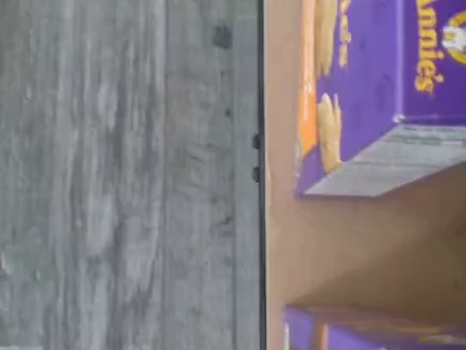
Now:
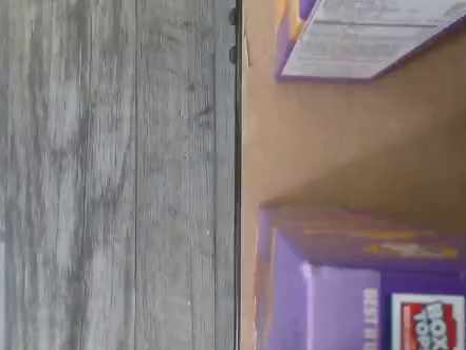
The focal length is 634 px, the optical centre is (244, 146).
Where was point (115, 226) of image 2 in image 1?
[144, 328]
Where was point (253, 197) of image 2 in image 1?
[277, 298]
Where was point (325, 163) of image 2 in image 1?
[339, 268]
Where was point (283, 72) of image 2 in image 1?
[306, 191]
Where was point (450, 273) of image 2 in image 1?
out of view
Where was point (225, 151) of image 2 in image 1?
[243, 257]
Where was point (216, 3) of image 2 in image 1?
[234, 127]
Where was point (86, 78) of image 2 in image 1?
[120, 193]
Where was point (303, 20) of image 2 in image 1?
[343, 161]
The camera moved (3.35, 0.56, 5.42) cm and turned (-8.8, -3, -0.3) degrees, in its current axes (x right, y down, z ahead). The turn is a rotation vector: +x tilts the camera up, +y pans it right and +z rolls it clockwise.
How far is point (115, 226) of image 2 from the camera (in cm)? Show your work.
In image 1: (144, 328)
Lens distortion: small
With the camera's turn undone = (144, 328) rotated by (8.8, 3, 0.3) degrees = (180, 225)
Disparity in x = 180 - 115 = 65 px
Pixels from centre = 180 - 244 = -64 px
Depth = (focal length * move right - pixels from centre * move ahead) / disparity = (634 * 3.35 - (-64) * 5.42) / 65 = (2123.9 - (-346.88)) / 65 = 2470.78 / 65 = 38.0 cm
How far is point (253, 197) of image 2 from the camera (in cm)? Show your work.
In image 1: (277, 298)
Lens distortion: small
With the camera's turn undone = (277, 298) rotated by (8.8, 3, 0.3) degrees = (309, 199)
Disparity in x = 309 - 253 = 56 px
Pixels from centre = 309 - 244 = 65 px
Depth = (focal length * move right - pixels from centre * move ahead) / disparity = (634 * 3.35 - 65 * 5.42) / 56 = (2123.9 - 352.3) / 56 = 1771.6 / 56 = 31.6 cm
